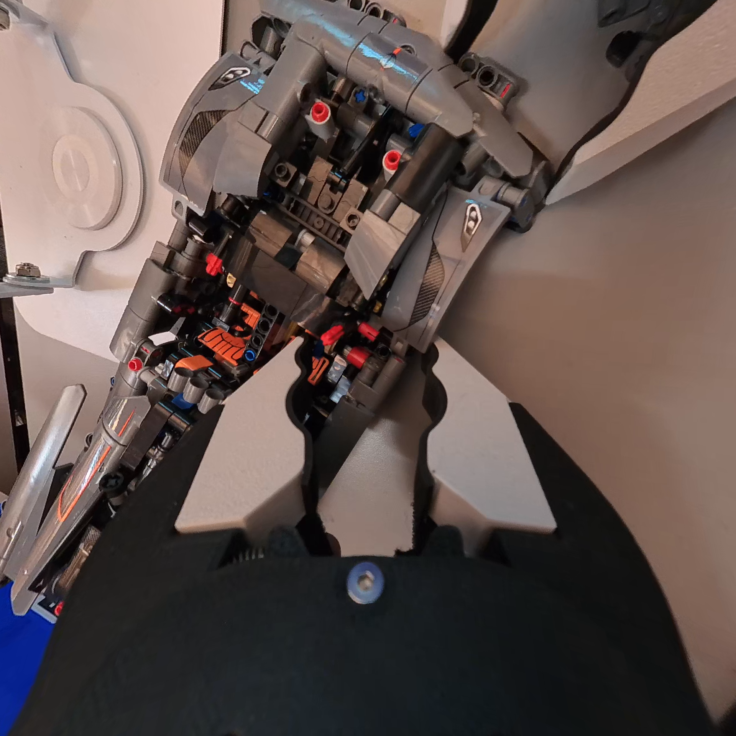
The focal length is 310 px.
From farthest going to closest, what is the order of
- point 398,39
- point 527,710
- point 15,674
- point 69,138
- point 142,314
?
point 15,674
point 69,138
point 142,314
point 398,39
point 527,710

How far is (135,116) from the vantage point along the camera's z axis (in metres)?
0.166

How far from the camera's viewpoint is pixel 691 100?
7.6cm

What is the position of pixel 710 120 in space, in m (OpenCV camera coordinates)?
(0.119, -0.086, 0.107)

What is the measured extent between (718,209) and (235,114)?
17.8 centimetres

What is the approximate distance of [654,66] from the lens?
0.076 metres

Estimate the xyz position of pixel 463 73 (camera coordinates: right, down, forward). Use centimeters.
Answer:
(3.2, -10.0, 10.5)

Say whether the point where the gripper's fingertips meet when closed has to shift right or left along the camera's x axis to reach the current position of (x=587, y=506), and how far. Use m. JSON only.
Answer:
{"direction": "right", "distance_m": 0.045}

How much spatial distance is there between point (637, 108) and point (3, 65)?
32.1 cm

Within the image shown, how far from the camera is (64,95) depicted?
6.72 inches

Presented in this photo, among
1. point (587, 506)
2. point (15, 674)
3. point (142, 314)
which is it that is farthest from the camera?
point (15, 674)

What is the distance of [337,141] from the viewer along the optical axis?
117 millimetres

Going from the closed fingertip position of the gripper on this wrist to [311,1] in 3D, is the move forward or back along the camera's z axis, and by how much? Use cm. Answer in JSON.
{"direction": "back", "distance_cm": 4.5}

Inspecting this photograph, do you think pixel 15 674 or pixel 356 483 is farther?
pixel 15 674

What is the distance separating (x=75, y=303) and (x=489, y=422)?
0.272 m

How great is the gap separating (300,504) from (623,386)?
0.467ft

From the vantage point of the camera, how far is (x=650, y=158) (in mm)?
114

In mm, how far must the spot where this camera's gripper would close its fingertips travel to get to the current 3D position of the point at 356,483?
91

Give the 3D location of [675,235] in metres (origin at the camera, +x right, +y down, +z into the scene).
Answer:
(0.117, -0.050, 0.117)

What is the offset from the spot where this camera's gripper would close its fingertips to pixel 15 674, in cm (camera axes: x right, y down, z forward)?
(-23.6, 22.1, 5.5)

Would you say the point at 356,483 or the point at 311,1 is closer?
the point at 311,1

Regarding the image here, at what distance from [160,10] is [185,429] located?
20.1 cm

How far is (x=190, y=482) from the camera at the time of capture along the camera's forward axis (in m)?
0.069

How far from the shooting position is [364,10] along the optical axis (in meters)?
0.117

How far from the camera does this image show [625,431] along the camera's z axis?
137 millimetres

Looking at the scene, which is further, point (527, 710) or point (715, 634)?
point (715, 634)

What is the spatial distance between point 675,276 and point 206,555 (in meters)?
0.176
